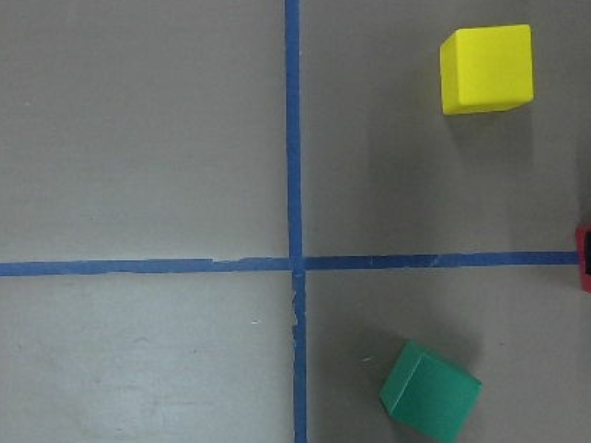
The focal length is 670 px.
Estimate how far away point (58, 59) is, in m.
0.48
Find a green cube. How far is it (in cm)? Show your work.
Location: (427, 394)
Edges: (391, 373), (467, 414)
Size in pixels = sqrt((467 - 391)^2 + (414 - 373)^2) = 86 px
Real size: about 5.9 cm
Distance from the camera = focal length * real size / size in pixels = 670 * 5.9 / 86 = 46.0 cm
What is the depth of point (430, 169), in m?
0.49
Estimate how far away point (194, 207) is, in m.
0.49
